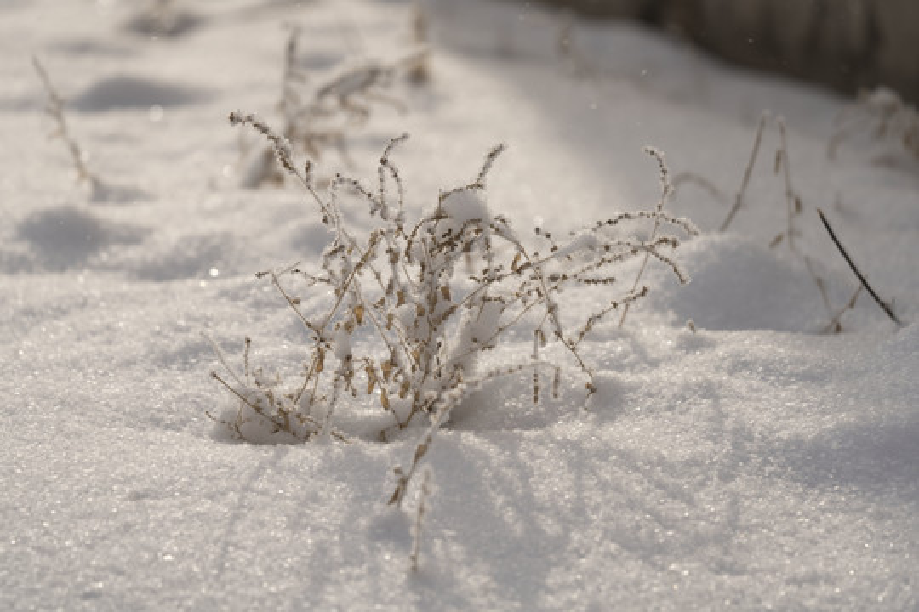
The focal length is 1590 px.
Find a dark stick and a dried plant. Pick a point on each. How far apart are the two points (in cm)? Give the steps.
Dark stick: pixel (858, 272), depth ≈ 89.4 cm
Dried plant: pixel (433, 296), depth ≈ 83.3 cm
Difference across the image ≈ 23.9 cm
Depth difference = 89.4 - 83.3 = 6.1 cm
Total distance = √(difference across the image² + depth difference²) = √(23.9² + 6.1²) = 24.7 cm
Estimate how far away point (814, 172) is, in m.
1.287
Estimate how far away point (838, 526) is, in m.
0.759
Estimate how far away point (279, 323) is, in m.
0.963
